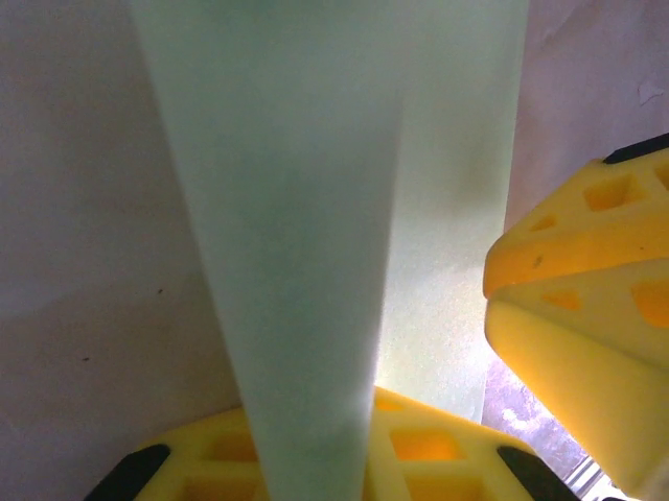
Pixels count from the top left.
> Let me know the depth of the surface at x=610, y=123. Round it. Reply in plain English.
The surface at x=610, y=123 lies at roughly 11 centimetres from the camera.
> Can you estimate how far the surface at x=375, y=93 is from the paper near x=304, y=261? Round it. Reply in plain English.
The surface at x=375, y=93 lies at a distance from the paper near x=304, y=261 of about 3 centimetres.
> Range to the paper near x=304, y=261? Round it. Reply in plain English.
The picture puts the paper near x=304, y=261 at a depth of 7 centimetres.
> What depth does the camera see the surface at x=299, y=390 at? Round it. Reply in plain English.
The surface at x=299, y=390 lies at roughly 7 centimetres from the camera.
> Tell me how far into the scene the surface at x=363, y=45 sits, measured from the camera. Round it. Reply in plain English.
Measured from the camera, the surface at x=363, y=45 is 6 centimetres away.
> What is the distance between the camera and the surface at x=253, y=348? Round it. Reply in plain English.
Seen from the camera, the surface at x=253, y=348 lies at a depth of 7 centimetres.
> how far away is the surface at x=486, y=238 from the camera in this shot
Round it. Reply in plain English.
Looking through the camera, the surface at x=486, y=238 is about 10 centimetres away.
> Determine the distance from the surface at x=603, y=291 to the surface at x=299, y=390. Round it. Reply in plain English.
The segment joining the surface at x=603, y=291 and the surface at x=299, y=390 has a length of 5 centimetres.
